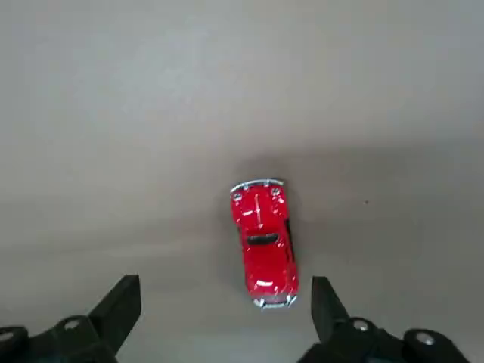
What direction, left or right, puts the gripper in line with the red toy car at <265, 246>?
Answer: My answer: right.
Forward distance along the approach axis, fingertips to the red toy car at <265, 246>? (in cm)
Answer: 7.7 cm forward.
